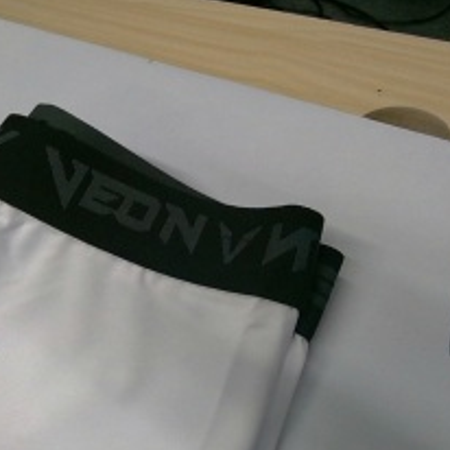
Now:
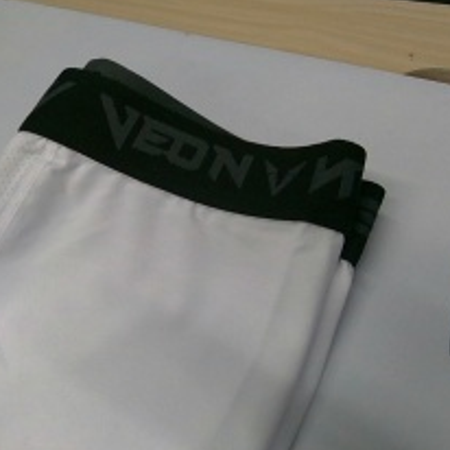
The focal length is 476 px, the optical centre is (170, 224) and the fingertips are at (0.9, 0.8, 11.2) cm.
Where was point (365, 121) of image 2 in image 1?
[327, 170]
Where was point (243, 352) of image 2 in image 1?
[192, 434]
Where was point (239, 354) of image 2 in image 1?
[188, 435]
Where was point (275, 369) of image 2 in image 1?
out of view
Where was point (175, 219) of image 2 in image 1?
[123, 286]
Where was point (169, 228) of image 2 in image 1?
[116, 295]
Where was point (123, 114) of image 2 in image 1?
[70, 169]
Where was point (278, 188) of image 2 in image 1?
[231, 256]
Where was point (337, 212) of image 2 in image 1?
[291, 286]
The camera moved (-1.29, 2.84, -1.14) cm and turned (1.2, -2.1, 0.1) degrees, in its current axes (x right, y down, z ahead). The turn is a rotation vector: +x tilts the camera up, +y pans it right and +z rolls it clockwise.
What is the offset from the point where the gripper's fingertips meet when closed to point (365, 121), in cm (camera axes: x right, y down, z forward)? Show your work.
Same point in image 1: (327, 170)
Lens distortion: small
Without the rotation = (327, 170) rotated by (-1.2, 2.1, -0.1) degrees = (346, 179)
Disparity in y = 179 − 121 = 58 px
Pixels from centre = 179 − 224 = -45 px
Depth = (focal length × move down − pixels from centre × move ahead) / disparity = (476 × 2.84 − (-45) × (-1.14)) / 58 = (1351.84 − 51.3) / 58 = 1300.54 / 58 = 22.4 cm
Right of the camera = (x − centre x) × depth / focal length = (365 − 170) × 22.4 / 476 = 9.2 cm
Down from the camera = (y − centre y) × depth / focal length = (121 − 224) × 22.4 / 476 = -4.8 cm
Offset = (right, down, depth) − fingertips = (9.2, -4.8, 22.4) − (0.9, 0.8, 11.2) = (8.3, -5.6, 11.2) cm
Is that point where the fingertips would close? no
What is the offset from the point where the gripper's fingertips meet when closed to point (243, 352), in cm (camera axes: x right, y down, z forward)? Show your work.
Same point in image 1: (192, 434)
Lens distortion: small
Without the rotation = (192, 434) rotated by (-1.2, 2.1, -0.1) degrees = (210, 446)
Disparity in y = 446 − 352 = 94 px
Pixels from centre = 446 − 224 = 222 px
Depth = (focal length × move down − pixels from centre × move ahead) / disparity = (476 × 2.84 − 222 × (-1.14)) / 94 = (1351.84 − (-253.08)) / 94 = 1604.92 / 94 = 17.1 cm
Right of the camera = (x − centre x) × depth / focal length = (243 − 170) × 17.1 / 476 = 2.6 cm
Down from the camera = (y − centre y) × depth / focal length = (352 − 224) × 17.1 / 476 = 4.6 cm
Offset = (right, down, depth) − fingertips = (2.6, 4.6, 17.1) − (0.9, 0.8, 11.2) = (1.7, 3.8, 5.9) cm
Is that point where the fingertips would close? no
